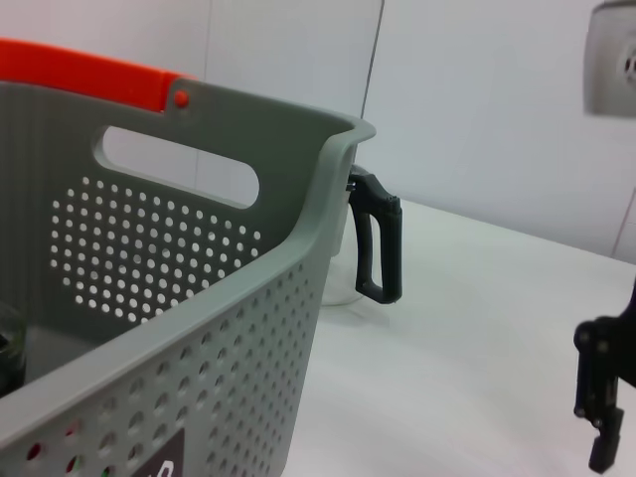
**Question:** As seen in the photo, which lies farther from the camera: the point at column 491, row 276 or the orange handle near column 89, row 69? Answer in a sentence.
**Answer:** It's the point at column 491, row 276.

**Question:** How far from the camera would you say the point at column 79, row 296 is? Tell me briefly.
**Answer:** 403 mm from the camera.

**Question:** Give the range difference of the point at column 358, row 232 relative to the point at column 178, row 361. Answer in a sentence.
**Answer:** The point at column 358, row 232 is farther by 332 mm.

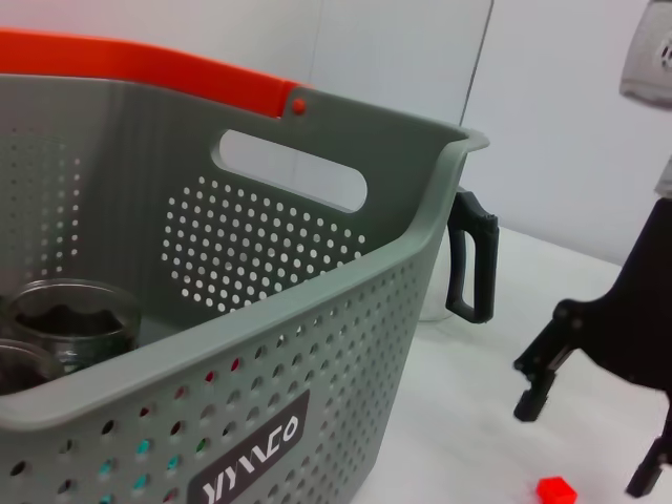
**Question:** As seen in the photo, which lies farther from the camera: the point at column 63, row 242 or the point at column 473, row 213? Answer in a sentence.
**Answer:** It's the point at column 473, row 213.

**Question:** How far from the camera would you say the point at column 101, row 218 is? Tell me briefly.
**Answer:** 428 mm from the camera.

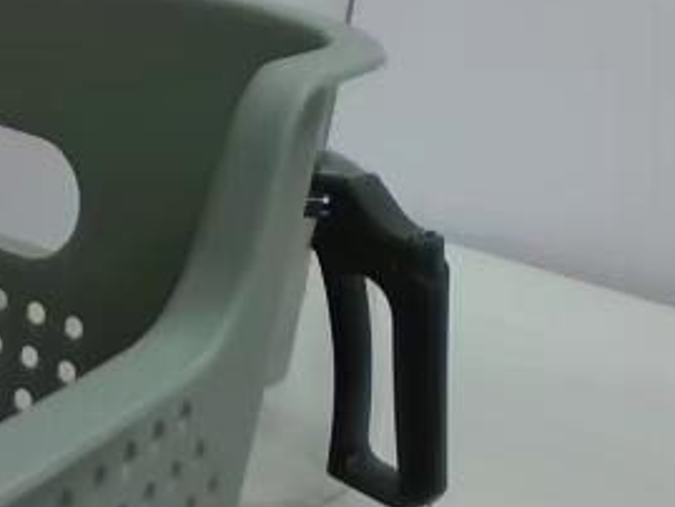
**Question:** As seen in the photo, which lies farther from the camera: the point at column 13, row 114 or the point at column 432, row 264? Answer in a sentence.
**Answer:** It's the point at column 432, row 264.

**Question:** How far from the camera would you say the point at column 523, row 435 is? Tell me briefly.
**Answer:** 630 mm from the camera.

